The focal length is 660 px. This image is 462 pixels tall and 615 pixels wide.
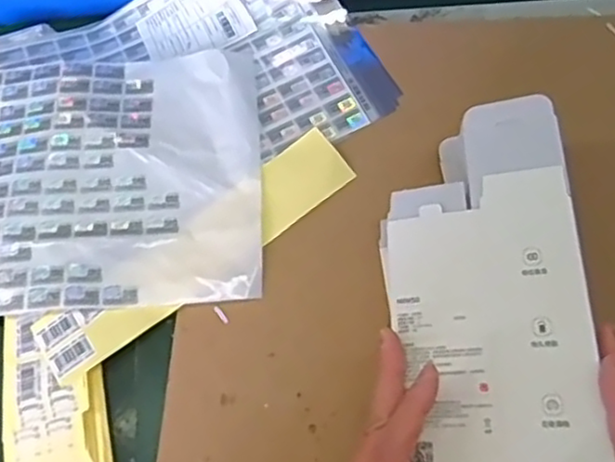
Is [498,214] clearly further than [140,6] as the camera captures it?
No

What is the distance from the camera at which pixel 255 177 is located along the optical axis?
531mm

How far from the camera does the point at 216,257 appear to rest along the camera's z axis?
1.674 ft

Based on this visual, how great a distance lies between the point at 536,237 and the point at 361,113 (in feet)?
0.65

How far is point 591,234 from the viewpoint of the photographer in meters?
0.51

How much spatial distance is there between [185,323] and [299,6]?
293 mm

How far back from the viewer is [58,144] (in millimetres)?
544

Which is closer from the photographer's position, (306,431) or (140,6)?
(306,431)

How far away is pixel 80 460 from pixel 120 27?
37.3cm

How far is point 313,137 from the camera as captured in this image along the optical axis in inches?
21.25

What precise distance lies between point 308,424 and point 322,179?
0.582 ft

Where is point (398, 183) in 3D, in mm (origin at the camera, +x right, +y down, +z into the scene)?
(71, -39, 518)

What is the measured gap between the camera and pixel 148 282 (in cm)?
50.7

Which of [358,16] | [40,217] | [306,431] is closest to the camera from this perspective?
[306,431]

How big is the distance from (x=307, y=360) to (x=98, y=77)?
304 millimetres

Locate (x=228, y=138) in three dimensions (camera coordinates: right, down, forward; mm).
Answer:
(-65, -78, 545)

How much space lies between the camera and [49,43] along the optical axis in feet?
1.99

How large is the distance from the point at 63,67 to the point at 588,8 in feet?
1.55

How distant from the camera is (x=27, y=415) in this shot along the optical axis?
0.48 metres

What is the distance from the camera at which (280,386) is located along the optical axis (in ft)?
1.58

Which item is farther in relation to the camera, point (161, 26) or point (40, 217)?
point (161, 26)

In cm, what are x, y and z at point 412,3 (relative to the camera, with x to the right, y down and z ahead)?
(9.9, -21.7, 60.2)

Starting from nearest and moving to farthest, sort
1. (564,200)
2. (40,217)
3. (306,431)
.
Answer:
(564,200), (306,431), (40,217)
